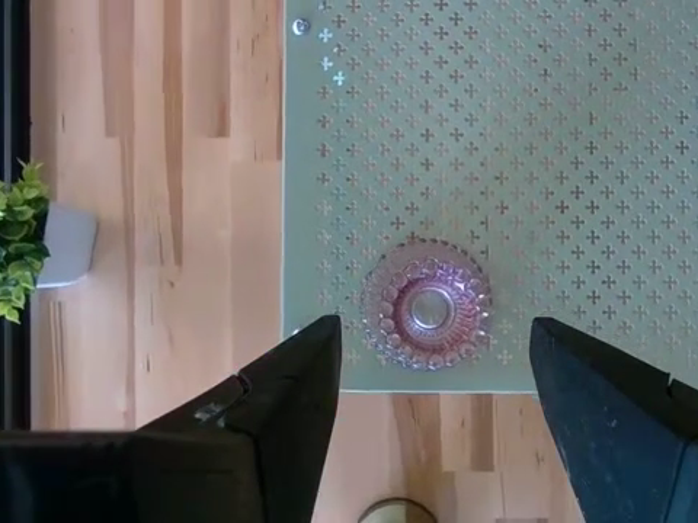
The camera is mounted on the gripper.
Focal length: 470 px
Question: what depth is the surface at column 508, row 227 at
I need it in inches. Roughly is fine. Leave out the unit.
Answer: 10

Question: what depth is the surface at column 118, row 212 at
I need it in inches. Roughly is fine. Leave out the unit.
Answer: 17

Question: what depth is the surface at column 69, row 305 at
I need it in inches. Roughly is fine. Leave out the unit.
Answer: 17

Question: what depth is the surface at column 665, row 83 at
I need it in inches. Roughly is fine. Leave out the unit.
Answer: 9

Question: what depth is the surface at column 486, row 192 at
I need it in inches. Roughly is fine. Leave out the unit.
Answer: 10

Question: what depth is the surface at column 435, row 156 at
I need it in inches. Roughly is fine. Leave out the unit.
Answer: 10

